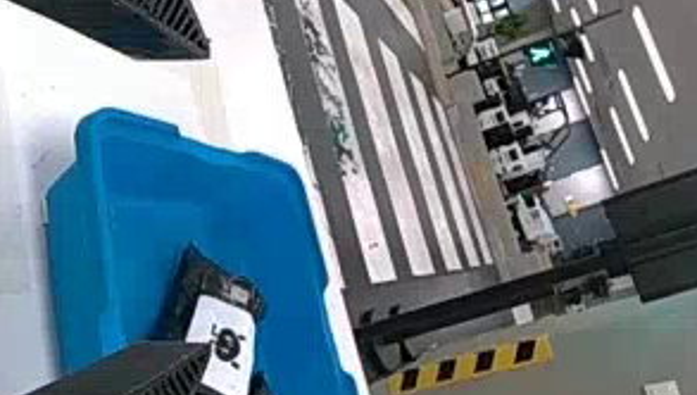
Prompt: I need the actual distance from the surface at (512, 296) to the surface at (365, 267), not the on-screen one.
A: 4.4 m B: 1.2 m C: 2.3 m
Response: B

Prompt: For the surface at (258, 105) and the surface at (512, 296), whose distance to the camera is larger?
A: the surface at (512, 296) B: the surface at (258, 105)
Response: A

Prompt: Which sits closer to the camera, the surface at (455, 17) or the surface at (393, 220), in this frame?
A: the surface at (455, 17) B: the surface at (393, 220)
Response: B

Prompt: How far back from the lens is the surface at (524, 227)?
A: 4.4 m B: 7.9 m C: 26.3 m D: 14.4 m
Response: B

Prompt: Range to the surface at (365, 267)?
A: 2.7 m B: 1.4 m
Response: A

